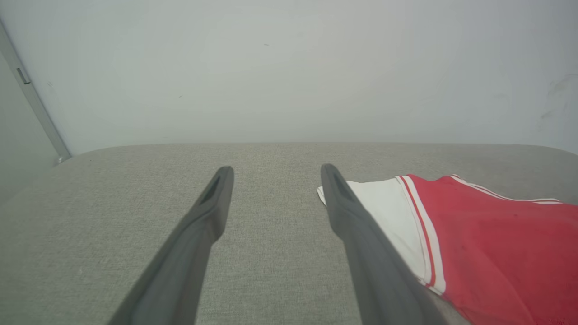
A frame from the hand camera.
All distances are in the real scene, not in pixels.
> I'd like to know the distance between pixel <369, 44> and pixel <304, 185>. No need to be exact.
~39 centimetres
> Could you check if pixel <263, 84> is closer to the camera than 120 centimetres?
yes
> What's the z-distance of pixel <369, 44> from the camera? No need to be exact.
~49 centimetres
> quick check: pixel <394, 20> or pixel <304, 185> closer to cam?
pixel <304, 185>
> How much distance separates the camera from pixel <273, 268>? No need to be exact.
~20 centimetres
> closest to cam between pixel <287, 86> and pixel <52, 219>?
pixel <52, 219>
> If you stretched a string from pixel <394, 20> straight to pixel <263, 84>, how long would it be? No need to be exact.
~32 centimetres
